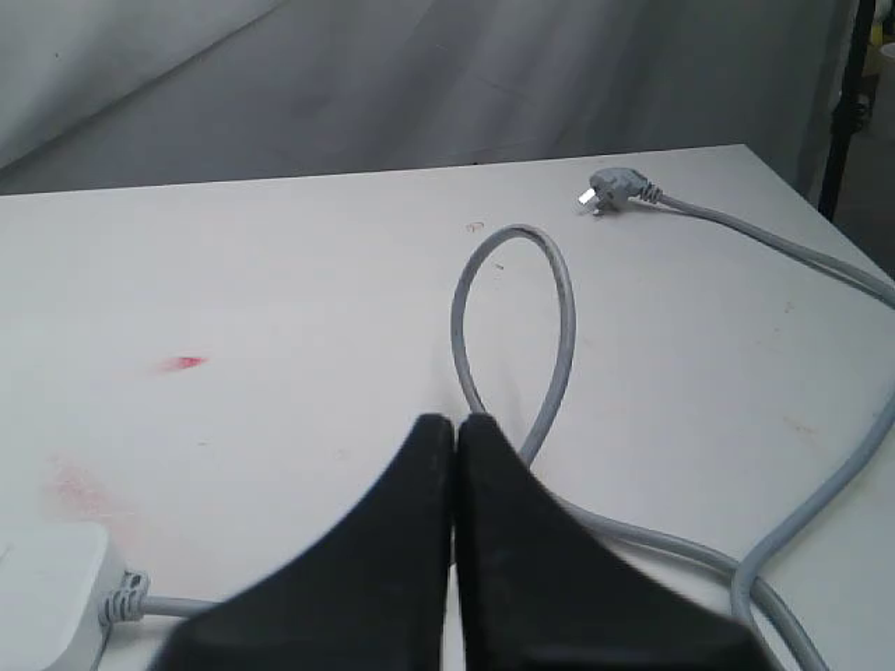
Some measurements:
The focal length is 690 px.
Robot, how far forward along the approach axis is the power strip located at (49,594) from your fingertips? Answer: 11.3 centimetres.
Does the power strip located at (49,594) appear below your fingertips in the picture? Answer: Yes.
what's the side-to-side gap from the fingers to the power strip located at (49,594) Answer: 15.2 centimetres left.
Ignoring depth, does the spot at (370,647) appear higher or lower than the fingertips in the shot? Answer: Lower.
